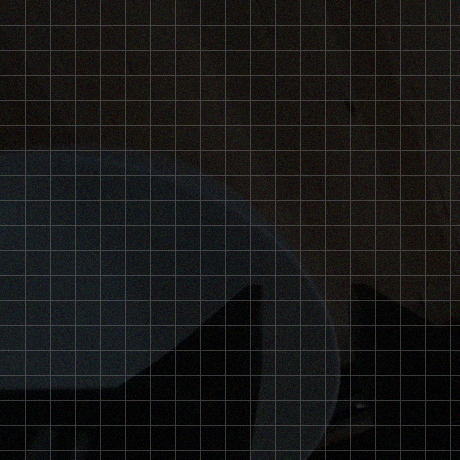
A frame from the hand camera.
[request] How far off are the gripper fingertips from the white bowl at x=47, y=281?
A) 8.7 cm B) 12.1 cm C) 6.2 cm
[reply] B)
